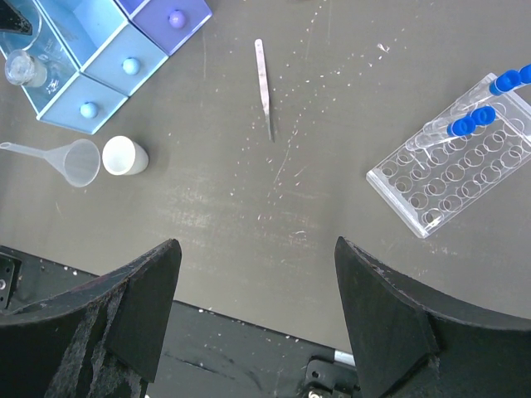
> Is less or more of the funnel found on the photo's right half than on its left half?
less
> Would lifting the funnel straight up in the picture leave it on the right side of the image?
no
